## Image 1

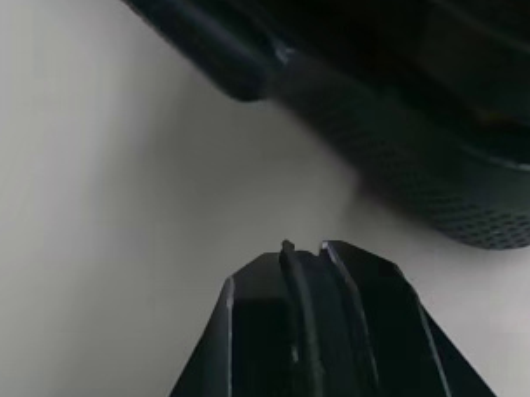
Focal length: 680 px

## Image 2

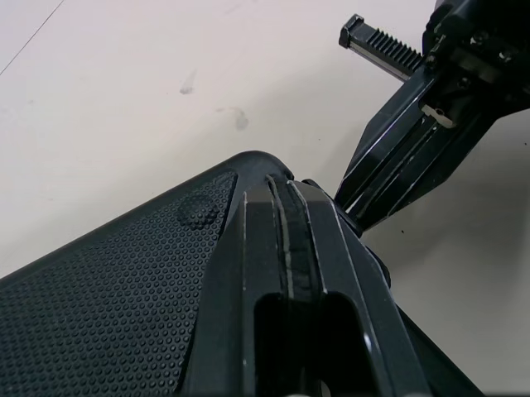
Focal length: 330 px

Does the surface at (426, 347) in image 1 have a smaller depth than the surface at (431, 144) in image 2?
yes
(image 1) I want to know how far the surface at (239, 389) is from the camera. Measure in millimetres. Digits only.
63
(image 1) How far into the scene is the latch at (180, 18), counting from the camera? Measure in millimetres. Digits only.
84
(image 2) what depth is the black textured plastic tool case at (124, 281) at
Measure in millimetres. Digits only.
89
